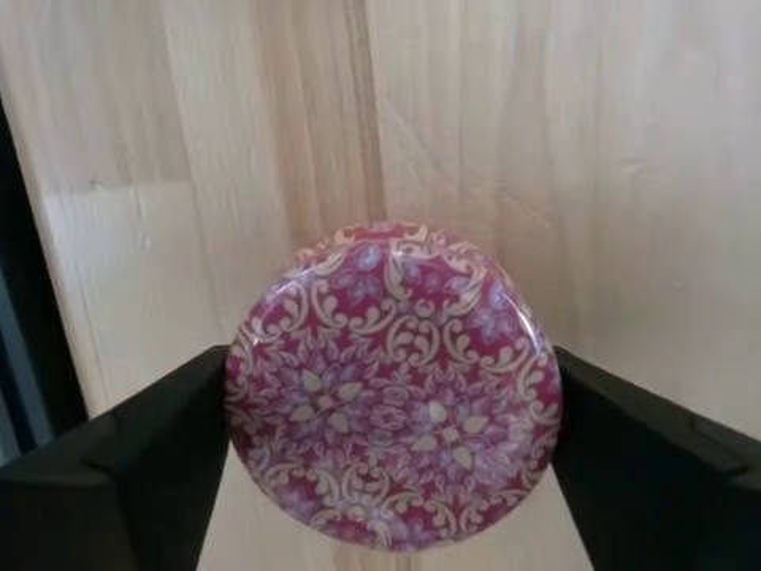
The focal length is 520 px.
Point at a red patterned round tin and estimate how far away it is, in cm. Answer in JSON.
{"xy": [393, 386], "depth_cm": 8.8}
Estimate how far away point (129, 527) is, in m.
0.062
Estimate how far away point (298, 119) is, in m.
0.116
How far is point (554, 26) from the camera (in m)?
0.103
